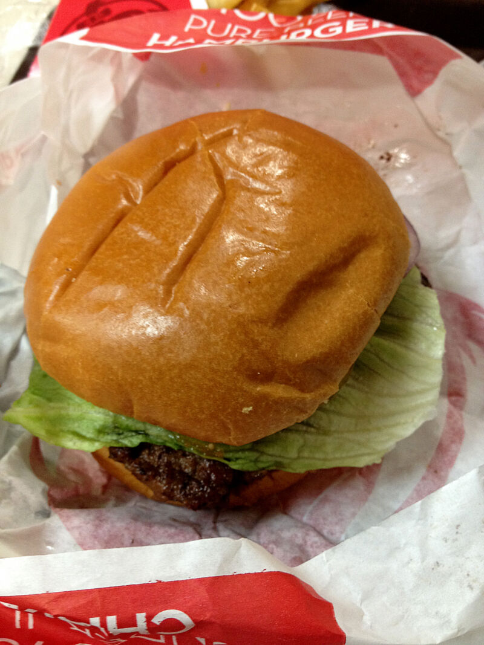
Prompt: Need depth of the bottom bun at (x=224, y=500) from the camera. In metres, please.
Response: 0.218 metres

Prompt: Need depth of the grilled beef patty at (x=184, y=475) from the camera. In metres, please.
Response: 0.209 metres

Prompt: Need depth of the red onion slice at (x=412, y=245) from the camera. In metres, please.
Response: 0.239 metres

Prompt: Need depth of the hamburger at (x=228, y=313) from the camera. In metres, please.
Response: 0.175 metres

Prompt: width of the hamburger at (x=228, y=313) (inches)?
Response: 4.0 inches

